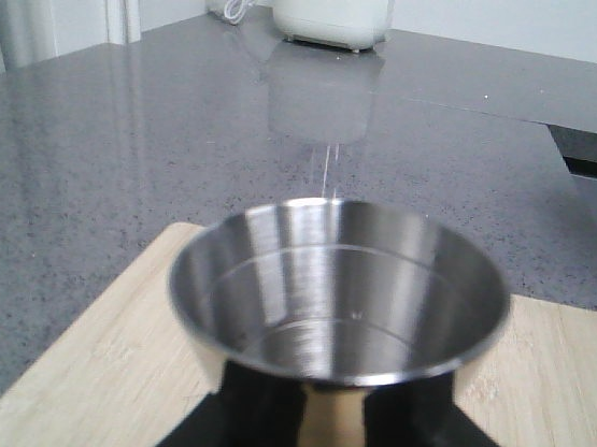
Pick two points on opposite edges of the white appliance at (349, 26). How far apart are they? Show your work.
Actual size ≈ 20.1 cm
Endpoints: (276, 26), (389, 26)
Apparent size = 389 − 276 = 113 px
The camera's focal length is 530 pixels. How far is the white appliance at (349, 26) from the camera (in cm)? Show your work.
Distance = focal length × actual size / apparent size = 530 × 20.1 / 113 = 94.3 cm
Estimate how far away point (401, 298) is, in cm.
9.1
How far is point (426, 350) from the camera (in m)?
0.088
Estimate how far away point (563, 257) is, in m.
0.401
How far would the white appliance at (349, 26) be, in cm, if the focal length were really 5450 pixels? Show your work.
Distance = focal length × actual size / apparent size = 5450 × 20.1 / 113 = 969.4 cm
